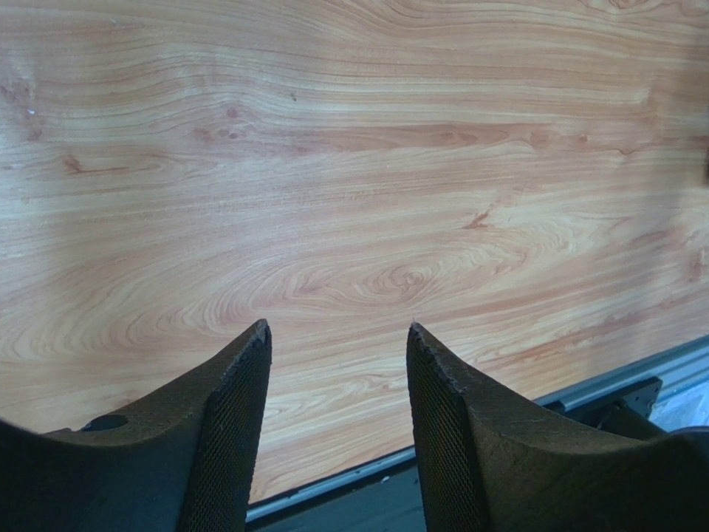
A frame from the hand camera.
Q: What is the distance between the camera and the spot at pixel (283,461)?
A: 35.4 cm
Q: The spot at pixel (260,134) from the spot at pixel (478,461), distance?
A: 21.7 cm
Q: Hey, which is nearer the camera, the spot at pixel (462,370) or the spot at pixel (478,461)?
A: the spot at pixel (478,461)
